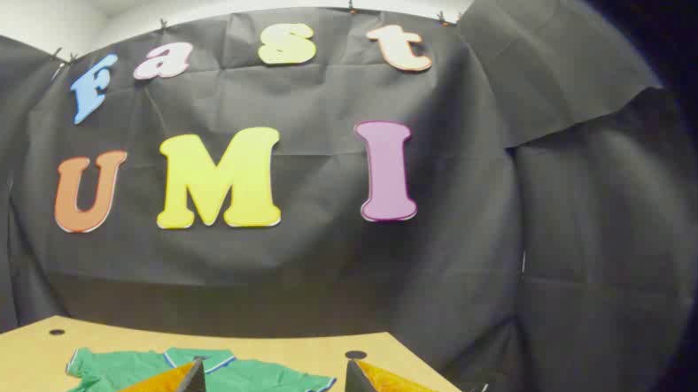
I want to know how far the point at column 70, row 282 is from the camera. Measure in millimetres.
403 millimeters
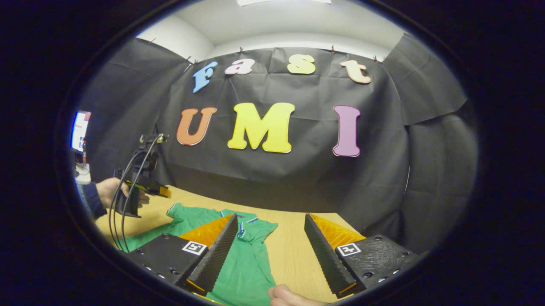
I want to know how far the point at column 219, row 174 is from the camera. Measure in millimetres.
697 millimeters
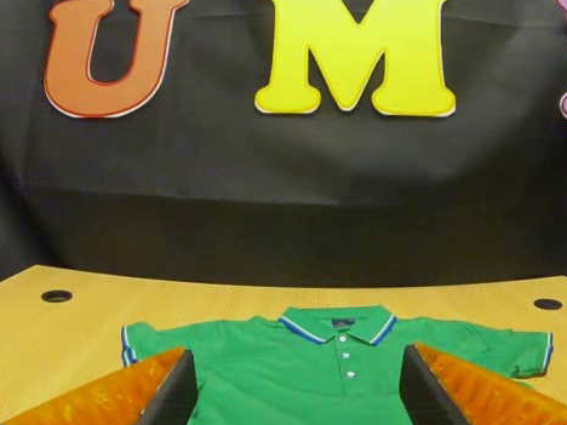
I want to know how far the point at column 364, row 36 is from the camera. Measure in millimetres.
568 millimeters
